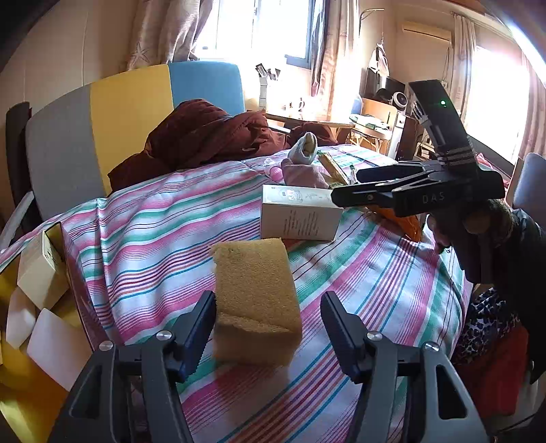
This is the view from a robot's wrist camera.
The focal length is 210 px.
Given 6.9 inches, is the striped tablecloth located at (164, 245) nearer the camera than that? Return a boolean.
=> false
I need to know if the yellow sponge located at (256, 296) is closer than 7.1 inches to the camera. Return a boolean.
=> true
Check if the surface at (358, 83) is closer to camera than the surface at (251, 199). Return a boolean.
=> false
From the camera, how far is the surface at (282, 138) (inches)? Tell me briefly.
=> Looks like 21.6 inches.
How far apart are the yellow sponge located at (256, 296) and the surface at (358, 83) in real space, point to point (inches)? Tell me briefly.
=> Around 97.9 inches.
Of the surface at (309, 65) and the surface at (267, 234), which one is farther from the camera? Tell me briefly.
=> The surface at (309, 65).
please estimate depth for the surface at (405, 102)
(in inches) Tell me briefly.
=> The surface at (405, 102) sits about 67.3 inches away.
